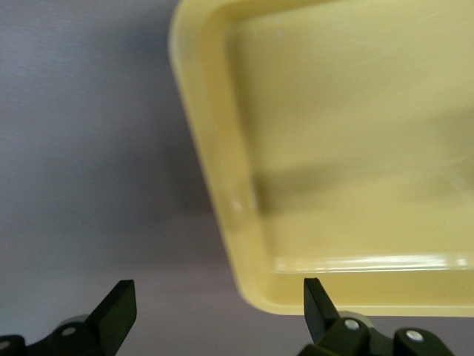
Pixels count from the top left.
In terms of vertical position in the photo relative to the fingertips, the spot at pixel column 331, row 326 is further down.
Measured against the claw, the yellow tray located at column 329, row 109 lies right.
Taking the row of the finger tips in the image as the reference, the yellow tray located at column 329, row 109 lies above it.
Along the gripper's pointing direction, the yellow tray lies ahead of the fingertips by 35 millimetres.
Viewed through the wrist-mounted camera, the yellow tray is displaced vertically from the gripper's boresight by 102 millimetres up.
